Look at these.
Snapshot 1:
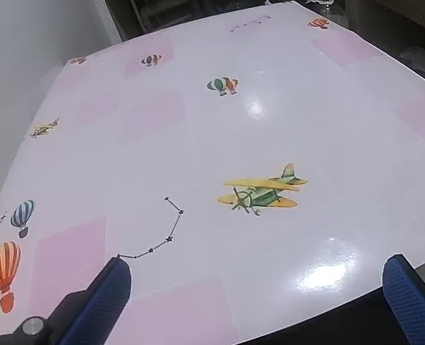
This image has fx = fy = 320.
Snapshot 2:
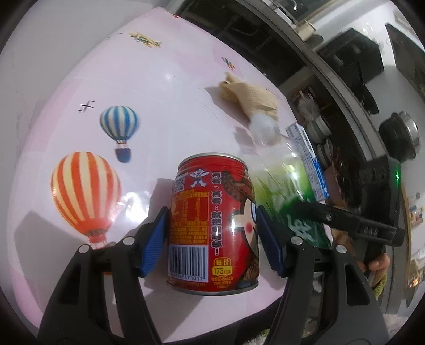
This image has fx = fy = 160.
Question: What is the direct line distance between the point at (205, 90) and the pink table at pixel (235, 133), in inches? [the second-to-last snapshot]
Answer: 4.3 inches

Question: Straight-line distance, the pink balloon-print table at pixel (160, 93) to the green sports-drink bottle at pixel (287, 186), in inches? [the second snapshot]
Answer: 7.1 inches

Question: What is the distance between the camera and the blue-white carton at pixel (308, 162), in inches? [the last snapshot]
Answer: 13.1 inches

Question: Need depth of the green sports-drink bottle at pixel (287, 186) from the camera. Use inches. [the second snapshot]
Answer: 6.2 inches

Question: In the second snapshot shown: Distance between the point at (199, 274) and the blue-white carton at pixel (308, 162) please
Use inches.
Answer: 13.8 inches

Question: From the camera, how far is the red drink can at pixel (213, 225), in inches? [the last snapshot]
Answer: 3.4 inches

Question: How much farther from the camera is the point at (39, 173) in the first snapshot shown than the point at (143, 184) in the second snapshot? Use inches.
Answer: 10.4 inches

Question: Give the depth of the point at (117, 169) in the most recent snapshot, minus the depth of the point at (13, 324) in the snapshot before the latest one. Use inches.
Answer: -4.4 inches

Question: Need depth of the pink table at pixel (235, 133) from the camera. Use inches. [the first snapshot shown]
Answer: 12.4 inches

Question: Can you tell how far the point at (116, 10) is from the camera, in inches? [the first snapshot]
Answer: 49.7 inches

